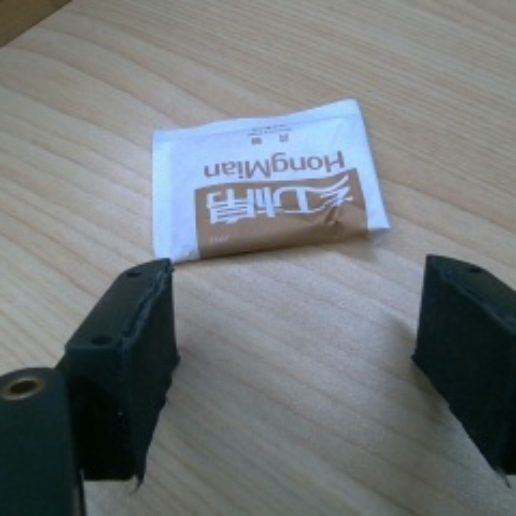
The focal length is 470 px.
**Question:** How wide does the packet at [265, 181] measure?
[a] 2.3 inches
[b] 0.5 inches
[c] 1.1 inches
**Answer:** [a] 2.3 inches

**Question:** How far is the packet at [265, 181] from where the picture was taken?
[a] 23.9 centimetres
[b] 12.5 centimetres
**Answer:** [b] 12.5 centimetres

